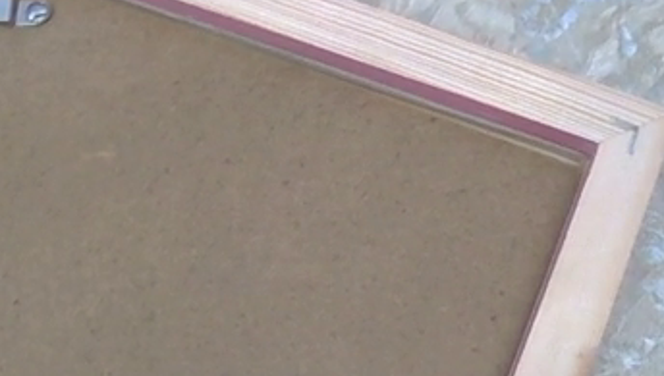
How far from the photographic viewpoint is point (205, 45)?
0.226m

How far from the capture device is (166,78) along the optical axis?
8.75 inches

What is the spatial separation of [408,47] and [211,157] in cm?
5.5

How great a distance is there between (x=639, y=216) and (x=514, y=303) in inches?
1.35

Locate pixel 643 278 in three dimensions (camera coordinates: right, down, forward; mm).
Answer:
(77, 23, 206)

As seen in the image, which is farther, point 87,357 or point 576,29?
point 576,29

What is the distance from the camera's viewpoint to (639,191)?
19.4 centimetres

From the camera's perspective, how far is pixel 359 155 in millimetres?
211

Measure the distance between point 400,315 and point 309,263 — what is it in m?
0.025

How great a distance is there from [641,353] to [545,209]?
0.139ft

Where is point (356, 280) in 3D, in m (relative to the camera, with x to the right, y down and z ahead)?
(0.006, 0.022, 0.200)

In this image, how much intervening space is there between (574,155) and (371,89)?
53 mm

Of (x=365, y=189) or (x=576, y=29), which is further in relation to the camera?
(x=576, y=29)

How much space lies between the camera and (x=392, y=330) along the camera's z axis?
0.195 m

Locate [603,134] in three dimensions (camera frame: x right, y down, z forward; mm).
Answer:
(63, -12, 199)

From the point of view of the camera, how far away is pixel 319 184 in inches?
8.24

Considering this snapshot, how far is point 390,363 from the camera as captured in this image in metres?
0.192

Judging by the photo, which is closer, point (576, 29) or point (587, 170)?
point (587, 170)

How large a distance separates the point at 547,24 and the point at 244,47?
8.1cm

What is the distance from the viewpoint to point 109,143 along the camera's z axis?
21.6cm

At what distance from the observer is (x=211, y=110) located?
218 millimetres
